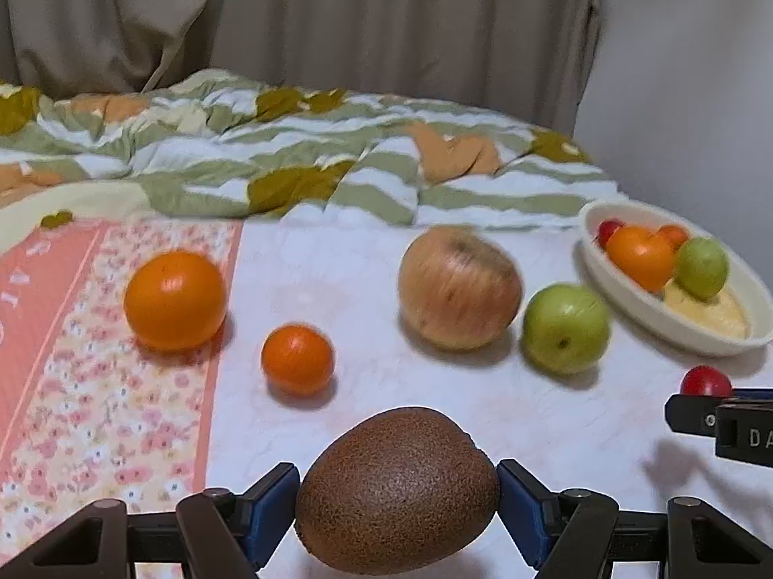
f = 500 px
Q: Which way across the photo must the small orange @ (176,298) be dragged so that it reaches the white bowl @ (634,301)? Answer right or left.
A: Right
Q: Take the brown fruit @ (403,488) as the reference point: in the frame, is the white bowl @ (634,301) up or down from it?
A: Up
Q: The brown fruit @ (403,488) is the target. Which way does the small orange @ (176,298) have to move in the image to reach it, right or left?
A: Right
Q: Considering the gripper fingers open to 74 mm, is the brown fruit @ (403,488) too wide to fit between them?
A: No
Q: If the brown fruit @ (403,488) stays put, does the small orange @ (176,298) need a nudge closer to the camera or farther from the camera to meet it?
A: Closer
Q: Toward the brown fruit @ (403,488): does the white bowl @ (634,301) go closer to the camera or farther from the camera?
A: Closer
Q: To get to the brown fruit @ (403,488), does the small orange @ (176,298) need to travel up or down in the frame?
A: Down
